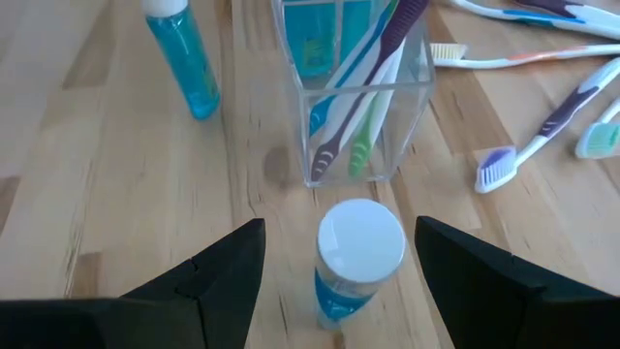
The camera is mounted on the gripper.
Which is farther from the spot the photo was taken from, the white-capped blue bottle at 357,257 or point 532,231? Use a full sentence.
Of the white-capped blue bottle at 357,257 and point 532,231, the one sitting further away is point 532,231.
Length of the straight line joining the white-capped blue bottle at 357,257 and point 201,31? Use inches. Use a full sentence.
The segment joining the white-capped blue bottle at 357,257 and point 201,31 has a length of 9.8 in.
From where this photo was taken, how far away is point 105,51? Use inches. Use a full sentence.
The photo places point 105,51 at a depth of 9.6 in.
Give the depth of point 201,31 relative to the camera. Use inches. Use a full sentence.
Point 201,31 sits 10.1 in from the camera.
4 in: is point 22,153 farther than that from the camera? (Y/N)
Y
Can you measure point 532,231 to point 472,310? Use inches. Use a full sentence.
The distance from point 532,231 to point 472,310 is 5.0 in.
Camera distance of point 472,310? Use inches. Use a full sentence.
The range from the camera to point 472,310 is 2.9 in.
